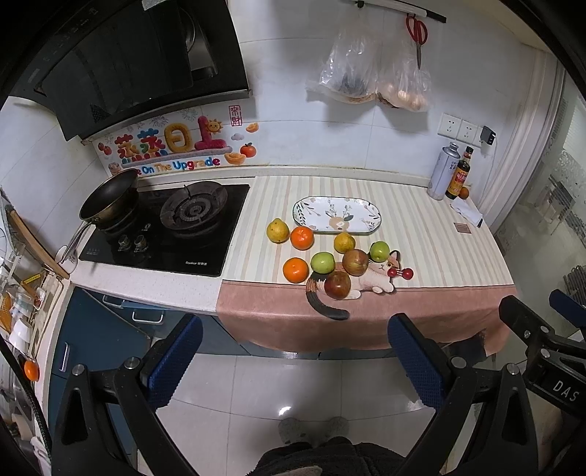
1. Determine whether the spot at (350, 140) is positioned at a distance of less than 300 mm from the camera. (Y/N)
N
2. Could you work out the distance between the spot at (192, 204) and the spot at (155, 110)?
approx. 375 mm
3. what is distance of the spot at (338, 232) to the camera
approx. 649 mm
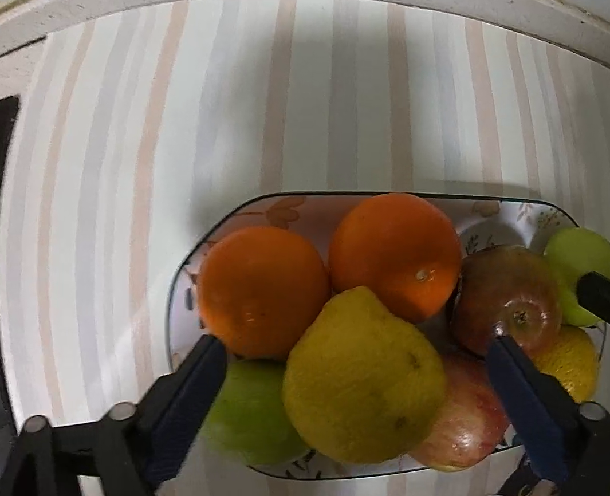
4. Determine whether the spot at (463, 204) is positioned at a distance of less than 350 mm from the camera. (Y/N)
Y
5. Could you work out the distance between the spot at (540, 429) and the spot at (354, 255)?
approx. 99 mm
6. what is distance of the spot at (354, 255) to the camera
approx. 145 mm
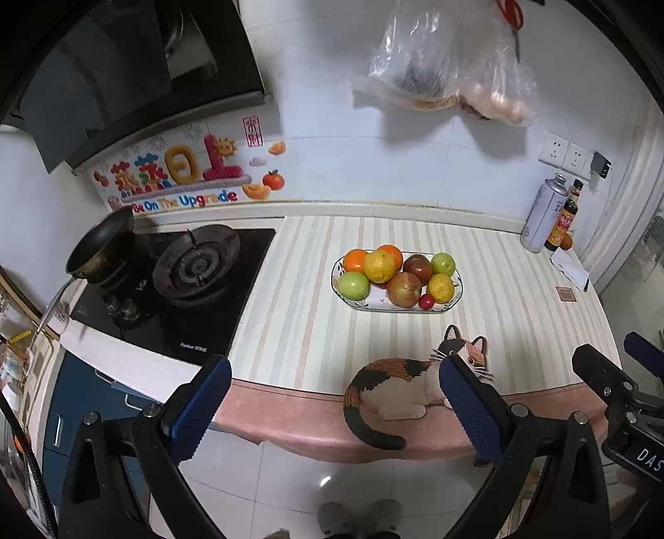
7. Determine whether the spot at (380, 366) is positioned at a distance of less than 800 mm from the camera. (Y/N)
Y
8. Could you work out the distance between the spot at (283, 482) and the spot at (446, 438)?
approx. 903 mm
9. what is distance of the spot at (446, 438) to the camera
approx. 327 mm
